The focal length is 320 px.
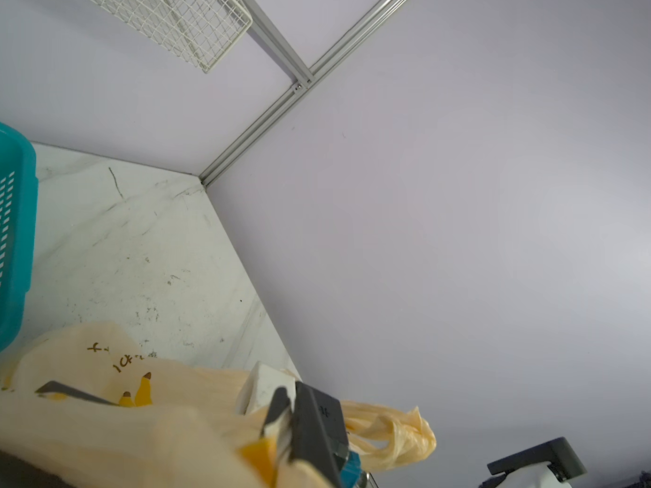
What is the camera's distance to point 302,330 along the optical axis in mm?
851

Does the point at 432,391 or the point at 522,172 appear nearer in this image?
the point at 522,172

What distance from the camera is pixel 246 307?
2.423 ft

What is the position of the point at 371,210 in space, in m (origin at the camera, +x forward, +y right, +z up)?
(0.778, 0.108, 0.077)

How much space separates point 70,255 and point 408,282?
0.659 meters

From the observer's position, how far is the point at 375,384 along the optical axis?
2.631 feet

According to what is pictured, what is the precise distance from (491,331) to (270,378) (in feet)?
2.280

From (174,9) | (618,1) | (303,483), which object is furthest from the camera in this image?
(618,1)

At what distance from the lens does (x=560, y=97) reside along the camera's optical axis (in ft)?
2.151

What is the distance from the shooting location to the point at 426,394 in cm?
76.9

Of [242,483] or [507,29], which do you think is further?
[507,29]

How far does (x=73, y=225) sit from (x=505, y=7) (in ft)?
2.973

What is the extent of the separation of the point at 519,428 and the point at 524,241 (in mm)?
362

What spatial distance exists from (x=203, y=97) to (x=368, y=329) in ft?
2.057

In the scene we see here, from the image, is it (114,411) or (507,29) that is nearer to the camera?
(114,411)

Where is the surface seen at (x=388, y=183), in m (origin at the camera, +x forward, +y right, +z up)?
(0.763, 0.145, 0.136)

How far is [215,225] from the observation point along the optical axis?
0.800 m

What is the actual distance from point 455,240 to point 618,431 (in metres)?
0.432

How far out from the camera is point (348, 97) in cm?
77.8

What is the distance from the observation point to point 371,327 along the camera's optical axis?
0.796m

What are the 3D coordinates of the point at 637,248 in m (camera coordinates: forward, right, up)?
(0.640, 0.566, -0.006)

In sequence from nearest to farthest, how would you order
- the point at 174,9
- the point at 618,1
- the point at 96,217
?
the point at 174,9, the point at 96,217, the point at 618,1

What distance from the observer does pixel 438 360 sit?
2.480 ft
